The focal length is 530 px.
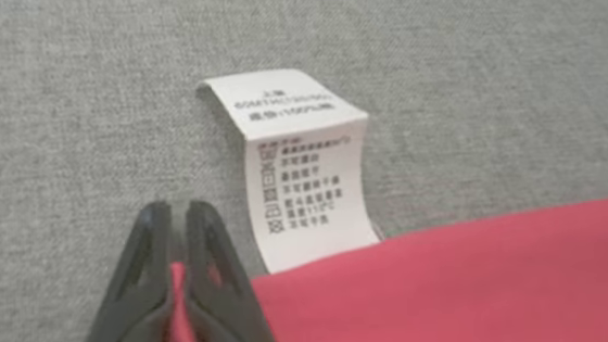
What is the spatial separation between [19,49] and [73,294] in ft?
0.20

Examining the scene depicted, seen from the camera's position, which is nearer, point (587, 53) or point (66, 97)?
point (66, 97)

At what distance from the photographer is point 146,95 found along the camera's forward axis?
0.385ft

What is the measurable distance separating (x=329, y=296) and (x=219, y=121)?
0.04 metres

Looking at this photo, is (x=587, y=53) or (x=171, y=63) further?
(x=587, y=53)

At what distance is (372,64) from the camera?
14.4 cm

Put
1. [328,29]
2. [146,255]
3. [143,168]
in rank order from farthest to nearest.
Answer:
[328,29], [143,168], [146,255]

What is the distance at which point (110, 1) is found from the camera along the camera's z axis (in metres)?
0.13

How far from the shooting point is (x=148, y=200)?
10.3 cm

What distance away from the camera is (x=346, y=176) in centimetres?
11.6

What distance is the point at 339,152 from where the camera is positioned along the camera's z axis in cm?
11.4

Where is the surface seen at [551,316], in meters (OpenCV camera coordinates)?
(0.047, 0.029, 0.117)

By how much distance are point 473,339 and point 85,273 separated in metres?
0.07

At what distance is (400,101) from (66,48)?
0.270 feet

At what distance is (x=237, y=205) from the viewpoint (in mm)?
110

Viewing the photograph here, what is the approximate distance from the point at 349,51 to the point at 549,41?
0.07 meters

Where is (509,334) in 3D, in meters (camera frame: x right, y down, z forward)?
(0.038, 0.031, 0.112)

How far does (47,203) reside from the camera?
96 millimetres

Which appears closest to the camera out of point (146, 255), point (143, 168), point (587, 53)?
point (146, 255)

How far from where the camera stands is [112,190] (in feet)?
0.34

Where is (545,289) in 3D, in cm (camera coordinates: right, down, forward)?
(4.8, 2.4, 12.0)

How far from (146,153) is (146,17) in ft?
0.14

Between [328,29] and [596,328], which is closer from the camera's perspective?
[596,328]
